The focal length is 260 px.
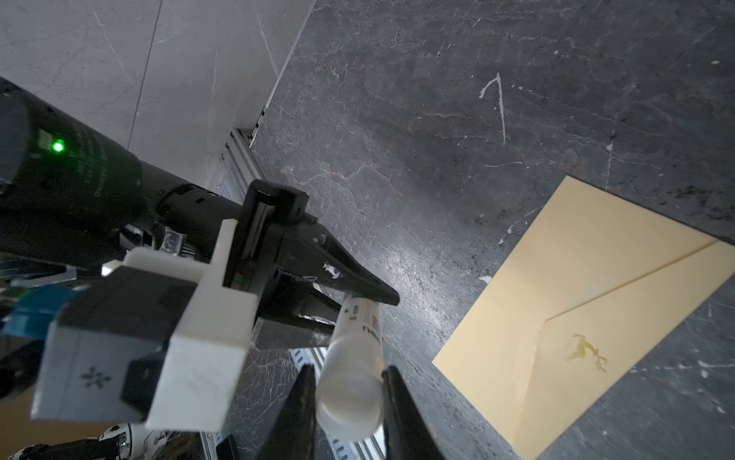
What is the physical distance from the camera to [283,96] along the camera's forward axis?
48.6 cm

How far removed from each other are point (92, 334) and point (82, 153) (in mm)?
93

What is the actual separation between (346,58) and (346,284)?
36.5 cm

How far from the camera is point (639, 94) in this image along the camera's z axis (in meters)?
0.200

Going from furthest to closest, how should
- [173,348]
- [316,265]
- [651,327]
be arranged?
[651,327] → [316,265] → [173,348]

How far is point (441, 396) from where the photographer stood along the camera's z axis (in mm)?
287

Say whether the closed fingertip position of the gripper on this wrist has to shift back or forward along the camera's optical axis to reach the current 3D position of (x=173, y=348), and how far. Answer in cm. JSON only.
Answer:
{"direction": "back", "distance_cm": 2.6}

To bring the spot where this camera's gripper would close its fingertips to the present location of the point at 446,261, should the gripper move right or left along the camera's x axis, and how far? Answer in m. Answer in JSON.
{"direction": "right", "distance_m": 0.107}

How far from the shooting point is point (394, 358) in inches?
12.79

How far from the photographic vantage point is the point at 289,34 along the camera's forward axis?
0.529 meters

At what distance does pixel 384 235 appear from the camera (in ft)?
1.110

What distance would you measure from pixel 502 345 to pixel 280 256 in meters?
0.234

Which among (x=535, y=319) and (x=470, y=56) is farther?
(x=470, y=56)

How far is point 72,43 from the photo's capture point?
15.29 inches

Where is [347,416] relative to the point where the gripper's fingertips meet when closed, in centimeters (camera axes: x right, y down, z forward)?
(0.0, 0.5, -1.2)

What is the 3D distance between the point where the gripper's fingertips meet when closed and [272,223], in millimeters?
85

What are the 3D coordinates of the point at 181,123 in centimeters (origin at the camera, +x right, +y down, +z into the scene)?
(-35.7, -21.1, 54.2)

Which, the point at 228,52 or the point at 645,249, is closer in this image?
the point at 645,249

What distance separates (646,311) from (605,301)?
0.071 ft

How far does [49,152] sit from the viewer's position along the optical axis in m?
0.101

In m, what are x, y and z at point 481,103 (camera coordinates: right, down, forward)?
(0.137, -0.125, 0.270)

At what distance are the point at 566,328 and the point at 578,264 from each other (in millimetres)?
53

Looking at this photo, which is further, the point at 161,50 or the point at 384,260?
the point at 161,50

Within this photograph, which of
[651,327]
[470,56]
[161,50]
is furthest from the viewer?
[161,50]

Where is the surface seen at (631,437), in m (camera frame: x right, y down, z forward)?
(0.214, 0.148, 0.197)

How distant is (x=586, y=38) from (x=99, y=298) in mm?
352

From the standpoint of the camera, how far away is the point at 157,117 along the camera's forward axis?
1.683 feet
